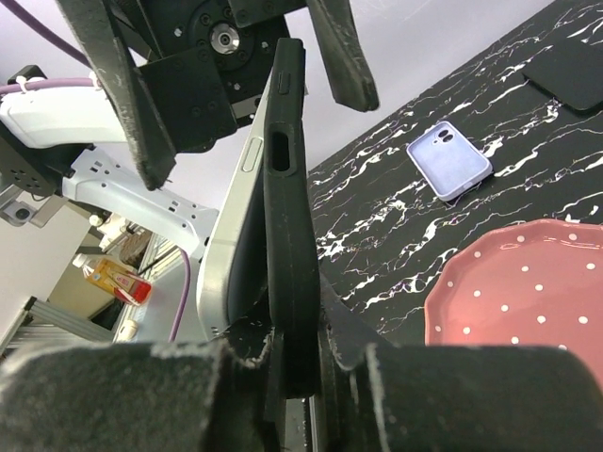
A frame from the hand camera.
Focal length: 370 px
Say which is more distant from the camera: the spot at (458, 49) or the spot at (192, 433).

The spot at (458, 49)

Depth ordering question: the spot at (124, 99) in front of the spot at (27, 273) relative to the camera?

Yes

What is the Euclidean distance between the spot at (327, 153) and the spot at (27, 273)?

Approx. 2.106 m

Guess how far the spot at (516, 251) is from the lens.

Approx. 0.371 m

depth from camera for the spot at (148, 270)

Approx. 1.027 m

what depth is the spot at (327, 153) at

Approx. 0.774 m

